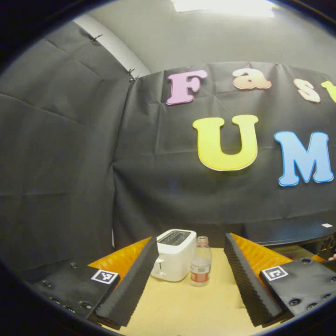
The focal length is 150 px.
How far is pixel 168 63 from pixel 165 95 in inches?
65.97

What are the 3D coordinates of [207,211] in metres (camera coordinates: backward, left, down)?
(-0.684, -0.190, 0.244)

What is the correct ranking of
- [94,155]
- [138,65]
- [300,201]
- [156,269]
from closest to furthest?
[156,269] → [300,201] → [94,155] → [138,65]

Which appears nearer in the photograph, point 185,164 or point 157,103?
point 185,164

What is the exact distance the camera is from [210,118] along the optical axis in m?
0.783

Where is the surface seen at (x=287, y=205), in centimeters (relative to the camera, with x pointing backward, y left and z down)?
(-52.2, -56.9, 20.8)

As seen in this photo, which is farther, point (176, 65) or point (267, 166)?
point (176, 65)

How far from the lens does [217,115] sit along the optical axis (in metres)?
0.770

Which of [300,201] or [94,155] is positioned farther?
[94,155]

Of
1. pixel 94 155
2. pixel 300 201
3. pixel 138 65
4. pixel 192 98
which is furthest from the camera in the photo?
pixel 138 65

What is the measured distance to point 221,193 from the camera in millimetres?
679

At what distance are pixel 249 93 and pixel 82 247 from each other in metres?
1.370

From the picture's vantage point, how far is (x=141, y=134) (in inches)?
35.85

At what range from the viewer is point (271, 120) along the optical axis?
64.1 centimetres

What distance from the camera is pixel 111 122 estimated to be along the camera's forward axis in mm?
911

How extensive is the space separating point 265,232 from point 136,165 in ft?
2.647

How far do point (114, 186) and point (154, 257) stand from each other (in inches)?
31.64

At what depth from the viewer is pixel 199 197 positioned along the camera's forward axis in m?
0.717

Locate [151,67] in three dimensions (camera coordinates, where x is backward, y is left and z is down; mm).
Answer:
(-2062, 351, -2004)

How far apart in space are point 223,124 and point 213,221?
1.923ft

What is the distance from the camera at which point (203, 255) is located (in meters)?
0.347

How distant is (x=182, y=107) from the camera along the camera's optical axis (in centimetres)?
87.8

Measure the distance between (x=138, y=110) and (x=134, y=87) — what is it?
330 mm
